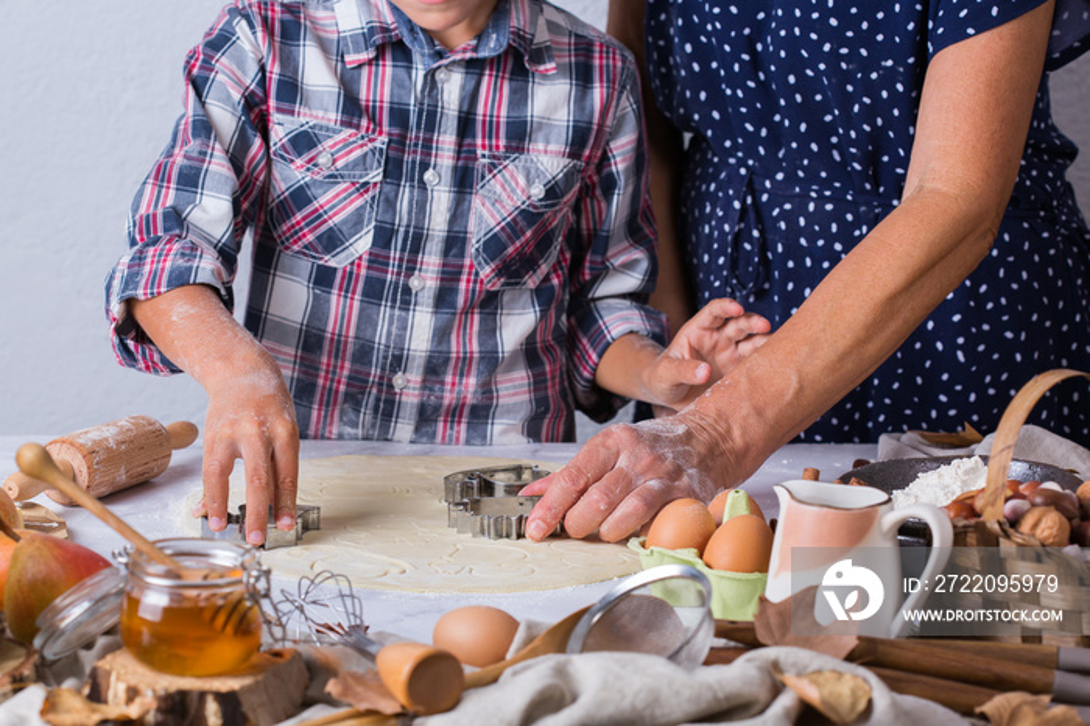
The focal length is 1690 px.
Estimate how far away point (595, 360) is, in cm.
187.9
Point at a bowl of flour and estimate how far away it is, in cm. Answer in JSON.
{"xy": [944, 482], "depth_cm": 127.5}
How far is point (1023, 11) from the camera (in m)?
1.466
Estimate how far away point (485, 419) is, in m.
1.861
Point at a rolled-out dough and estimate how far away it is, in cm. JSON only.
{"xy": [419, 536], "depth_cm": 136.2}
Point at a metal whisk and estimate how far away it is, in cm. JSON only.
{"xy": [348, 627], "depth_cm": 113.3}
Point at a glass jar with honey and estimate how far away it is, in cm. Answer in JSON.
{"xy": [168, 609], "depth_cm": 95.8}
